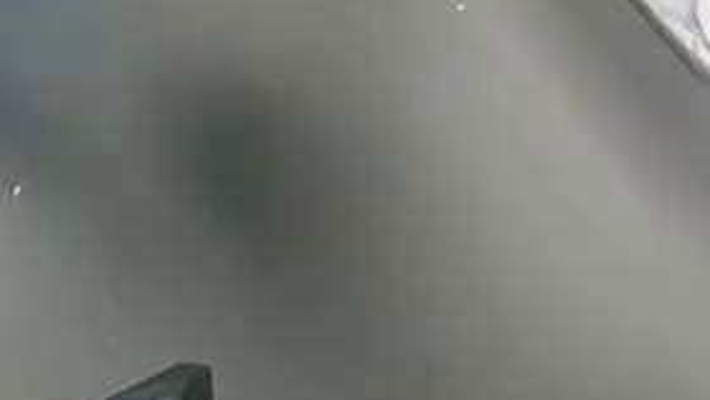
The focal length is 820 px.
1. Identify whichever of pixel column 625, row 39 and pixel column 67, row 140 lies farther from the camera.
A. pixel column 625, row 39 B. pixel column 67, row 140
B
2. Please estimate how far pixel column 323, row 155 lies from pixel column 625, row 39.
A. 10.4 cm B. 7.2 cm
A
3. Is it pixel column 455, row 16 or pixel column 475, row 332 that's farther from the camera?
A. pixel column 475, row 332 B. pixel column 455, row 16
B
